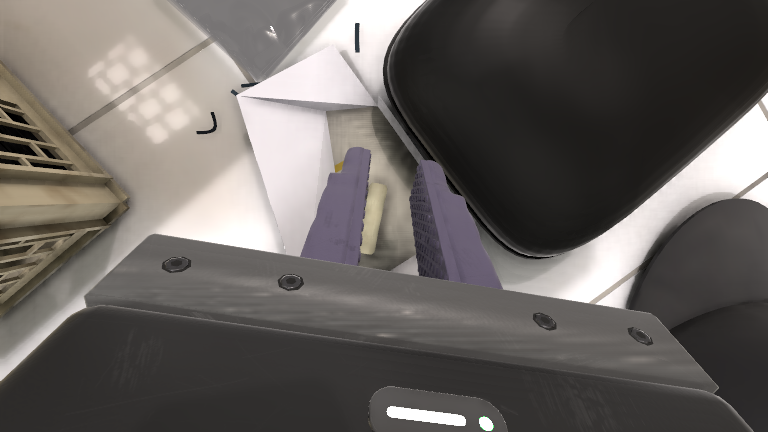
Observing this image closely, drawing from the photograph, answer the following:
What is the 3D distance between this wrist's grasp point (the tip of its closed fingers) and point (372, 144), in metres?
0.071

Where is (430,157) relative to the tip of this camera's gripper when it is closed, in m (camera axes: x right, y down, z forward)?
(0.025, -0.015, 0.035)

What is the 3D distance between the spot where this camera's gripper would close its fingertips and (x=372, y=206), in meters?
0.057

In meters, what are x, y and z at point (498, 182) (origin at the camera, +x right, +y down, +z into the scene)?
(0.063, -0.019, 0.202)

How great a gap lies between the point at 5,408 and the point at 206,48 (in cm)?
24.8

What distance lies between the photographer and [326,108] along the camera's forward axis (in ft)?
0.793

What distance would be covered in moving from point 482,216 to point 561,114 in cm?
6.9

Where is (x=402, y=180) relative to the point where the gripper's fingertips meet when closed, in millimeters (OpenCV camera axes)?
(9, -4, 67)

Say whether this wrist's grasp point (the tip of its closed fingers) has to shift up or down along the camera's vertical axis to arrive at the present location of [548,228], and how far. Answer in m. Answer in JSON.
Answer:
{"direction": "down", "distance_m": 0.027}

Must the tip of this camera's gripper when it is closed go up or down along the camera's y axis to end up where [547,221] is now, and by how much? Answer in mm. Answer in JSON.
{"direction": "down", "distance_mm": 23}

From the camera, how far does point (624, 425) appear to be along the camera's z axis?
0.054 m

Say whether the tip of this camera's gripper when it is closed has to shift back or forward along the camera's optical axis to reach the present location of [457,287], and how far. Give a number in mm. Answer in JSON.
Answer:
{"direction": "back", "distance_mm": 108}

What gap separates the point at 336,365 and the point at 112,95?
0.265 m

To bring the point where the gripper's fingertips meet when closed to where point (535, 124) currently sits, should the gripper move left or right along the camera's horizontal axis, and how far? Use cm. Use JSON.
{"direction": "right", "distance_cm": 7.6}

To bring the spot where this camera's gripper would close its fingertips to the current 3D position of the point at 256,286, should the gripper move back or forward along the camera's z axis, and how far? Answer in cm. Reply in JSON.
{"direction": "back", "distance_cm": 11.9}

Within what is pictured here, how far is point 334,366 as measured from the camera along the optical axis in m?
0.054

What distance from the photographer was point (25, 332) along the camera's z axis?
0.237 meters

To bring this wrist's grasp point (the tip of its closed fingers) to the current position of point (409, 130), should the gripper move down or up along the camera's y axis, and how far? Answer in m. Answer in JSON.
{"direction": "up", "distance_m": 0.031}

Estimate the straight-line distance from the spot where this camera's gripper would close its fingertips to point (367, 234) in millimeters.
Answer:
65

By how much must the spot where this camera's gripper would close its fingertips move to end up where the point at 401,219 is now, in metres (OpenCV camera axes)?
(0.009, 0.022, 0.068)
